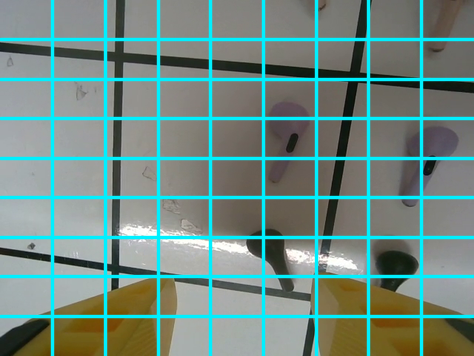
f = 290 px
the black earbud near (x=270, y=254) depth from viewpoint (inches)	4.9
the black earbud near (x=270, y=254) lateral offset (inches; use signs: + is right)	0.5
